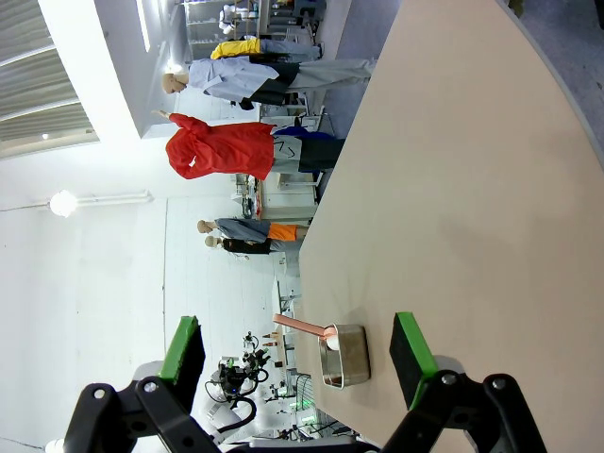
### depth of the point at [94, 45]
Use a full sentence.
Along the camera's viewing axis, the point at [94, 45] is 280 centimetres out.

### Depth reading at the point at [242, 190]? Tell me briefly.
The depth at the point at [242, 190] is 513 centimetres.

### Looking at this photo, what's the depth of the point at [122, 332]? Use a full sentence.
The distance between the lens and the point at [122, 332] is 494 centimetres.

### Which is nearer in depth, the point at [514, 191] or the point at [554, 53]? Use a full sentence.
Of the point at [554, 53] and the point at [514, 191], the one nearer the lens is the point at [514, 191].

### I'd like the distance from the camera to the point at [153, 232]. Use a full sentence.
From where the picture was taken, the point at [153, 232] is about 552 centimetres away.

